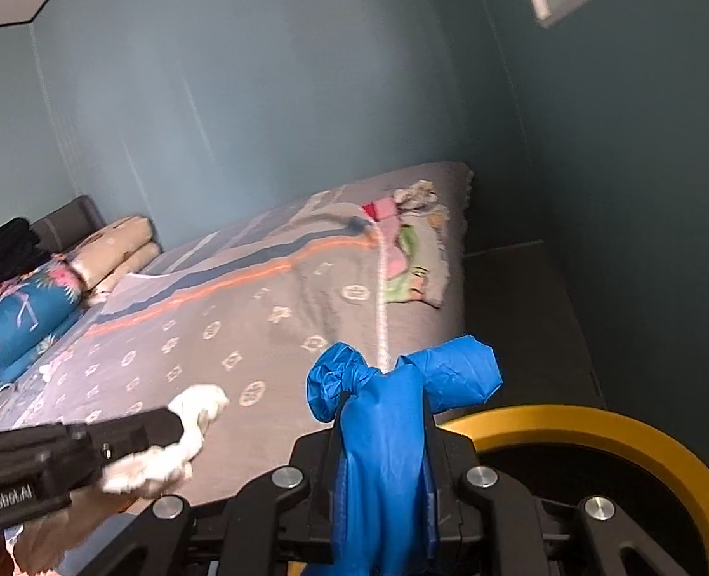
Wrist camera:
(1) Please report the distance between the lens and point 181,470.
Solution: Its depth is about 14.3 centimeters.
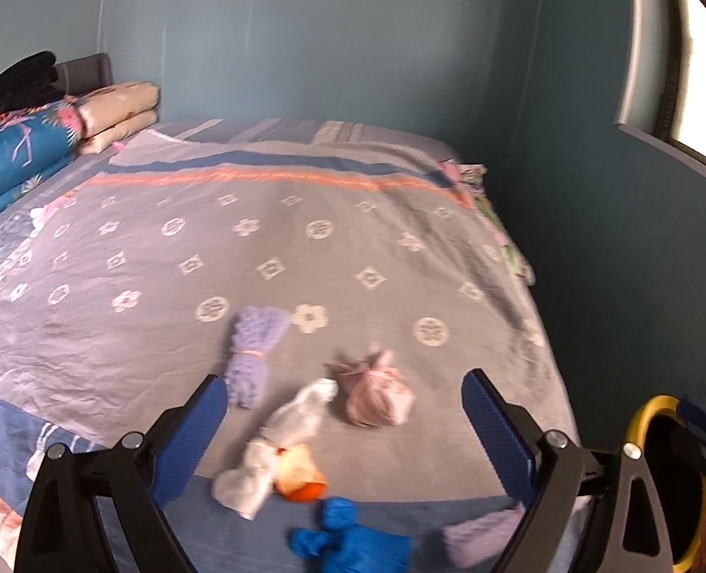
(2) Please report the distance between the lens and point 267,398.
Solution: Its depth is about 29.8 centimeters.
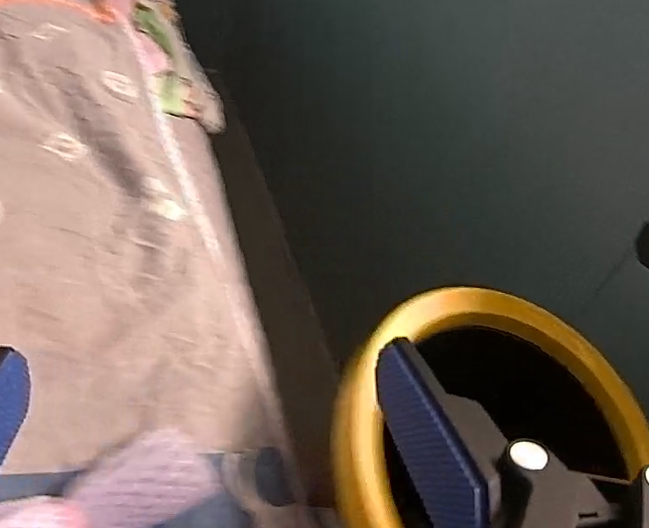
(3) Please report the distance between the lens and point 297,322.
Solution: Its depth is about 103.4 centimeters.
